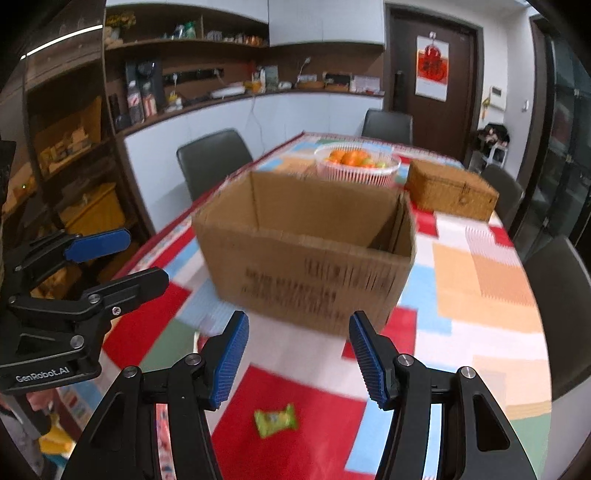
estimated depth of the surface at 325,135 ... 1.094 m
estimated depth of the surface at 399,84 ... 1.611 m
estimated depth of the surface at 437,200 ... 0.485 m
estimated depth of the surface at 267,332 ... 0.292 m
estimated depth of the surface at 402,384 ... 0.067 m
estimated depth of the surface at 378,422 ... 0.192 m
